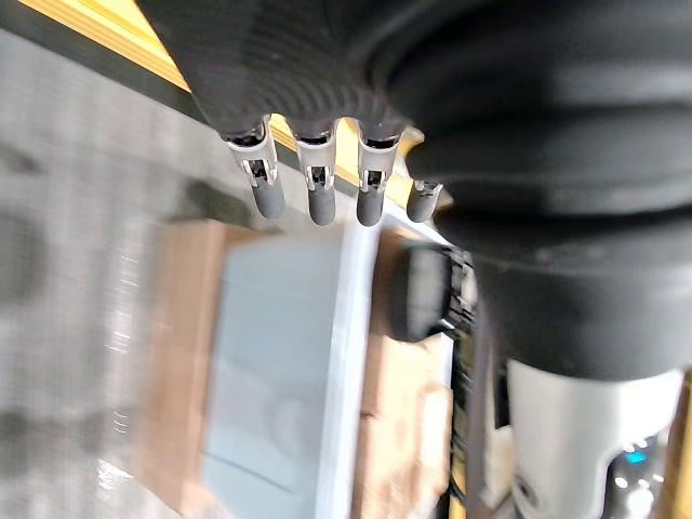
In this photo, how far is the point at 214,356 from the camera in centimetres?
54.5

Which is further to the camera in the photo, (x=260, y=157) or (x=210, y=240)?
(x=210, y=240)

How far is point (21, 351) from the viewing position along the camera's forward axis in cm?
48.4

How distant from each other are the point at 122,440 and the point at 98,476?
63 millimetres

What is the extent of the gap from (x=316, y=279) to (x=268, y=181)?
287 mm

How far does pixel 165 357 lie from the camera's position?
1.911 feet

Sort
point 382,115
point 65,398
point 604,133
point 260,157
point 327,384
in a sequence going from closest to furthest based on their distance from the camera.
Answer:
1. point 604,133
2. point 382,115
3. point 260,157
4. point 327,384
5. point 65,398

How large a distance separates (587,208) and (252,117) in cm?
9.0

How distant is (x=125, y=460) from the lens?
2.051 ft

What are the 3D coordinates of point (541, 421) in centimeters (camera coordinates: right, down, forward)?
(3.8, 3.1, 6.9)

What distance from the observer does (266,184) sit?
0.467 feet

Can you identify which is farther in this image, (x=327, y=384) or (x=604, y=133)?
(x=327, y=384)

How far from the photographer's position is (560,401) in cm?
6.3

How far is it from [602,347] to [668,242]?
0.02 meters

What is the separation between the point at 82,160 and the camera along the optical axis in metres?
0.53

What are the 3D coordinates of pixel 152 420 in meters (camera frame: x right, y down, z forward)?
(-0.370, 0.271, 0.594)

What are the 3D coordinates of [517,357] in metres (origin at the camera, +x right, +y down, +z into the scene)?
(0.033, 0.018, 0.068)

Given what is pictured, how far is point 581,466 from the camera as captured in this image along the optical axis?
0.07 metres

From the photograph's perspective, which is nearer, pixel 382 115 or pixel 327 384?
pixel 382 115

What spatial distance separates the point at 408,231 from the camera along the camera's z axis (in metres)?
0.38

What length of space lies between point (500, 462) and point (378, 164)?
0.14 meters

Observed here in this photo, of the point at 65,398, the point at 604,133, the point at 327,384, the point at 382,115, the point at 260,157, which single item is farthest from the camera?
the point at 65,398
